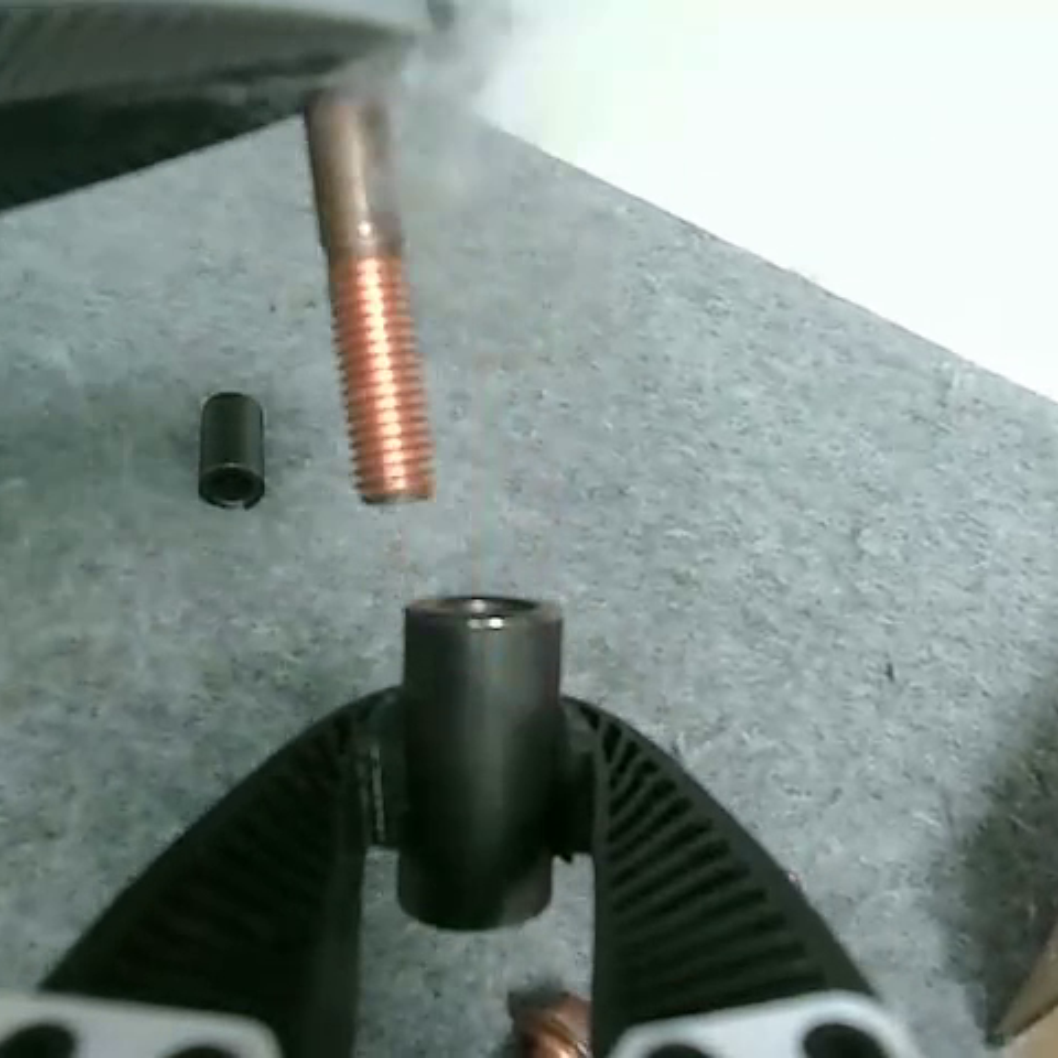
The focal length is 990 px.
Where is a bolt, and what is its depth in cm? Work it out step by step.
Pixel: (371, 329)
Opposite edges: (342, 95), (399, 501)
Span in pixels = sqrt((399 - 342)^2 + (501 - 95)^2) = 410 px
Physical span ≈ 4.6 cm
Depth = focal length * physical span / span in pixels = 990 * 4.6 / 410 = 11.1 cm
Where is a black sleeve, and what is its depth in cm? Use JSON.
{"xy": [483, 737], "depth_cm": 11.6}
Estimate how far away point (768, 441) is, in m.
0.354
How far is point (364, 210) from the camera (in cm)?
11.3
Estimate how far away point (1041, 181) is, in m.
0.389
